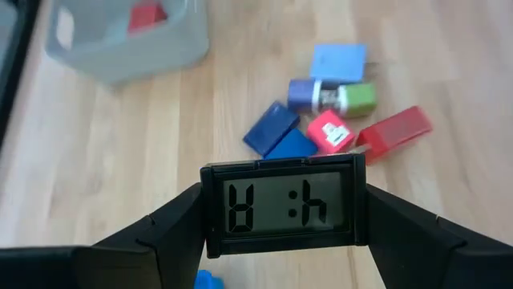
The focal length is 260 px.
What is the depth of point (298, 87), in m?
0.284
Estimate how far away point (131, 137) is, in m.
0.350
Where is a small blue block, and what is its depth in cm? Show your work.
Position in the image: (339, 59)
Opposite edges: (312, 64), (364, 64)
Size in the image = 364 - 312 = 52 px
Real size ~ 5.5 cm
Depth = focal length * real size / size in the image = 260 * 5.5 / 52 = 27.5 cm
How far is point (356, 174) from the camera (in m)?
0.091
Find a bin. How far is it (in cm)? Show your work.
Position in the image: (116, 55)
Opposite edges: (47, 41), (208, 41)
Size in the image = 208 - 47 = 161 px
Real size ~ 20.3 cm
Depth = focal length * real size / size in the image = 260 * 20.3 / 161 = 32.8 cm
